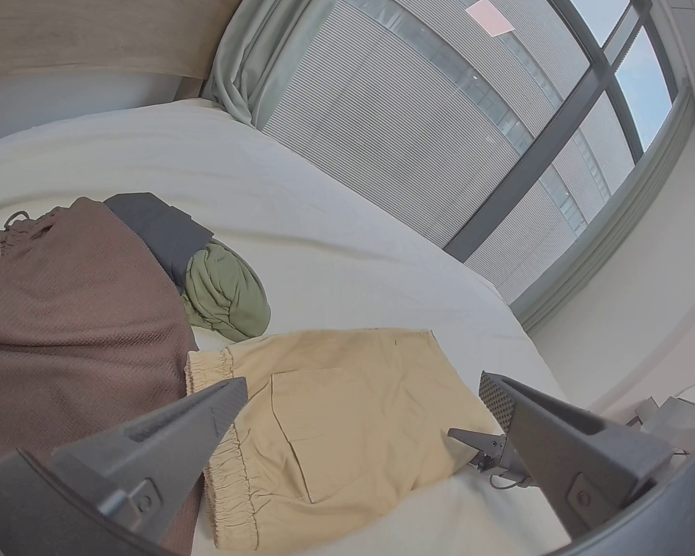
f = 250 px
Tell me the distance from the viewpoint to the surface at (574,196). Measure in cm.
125.6cm
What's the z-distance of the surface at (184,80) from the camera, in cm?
67.5cm
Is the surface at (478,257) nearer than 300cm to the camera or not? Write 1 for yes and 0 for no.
1
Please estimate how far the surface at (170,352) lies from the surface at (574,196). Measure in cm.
209.6cm
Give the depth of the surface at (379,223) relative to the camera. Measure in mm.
962mm
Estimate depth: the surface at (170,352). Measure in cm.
18.8cm
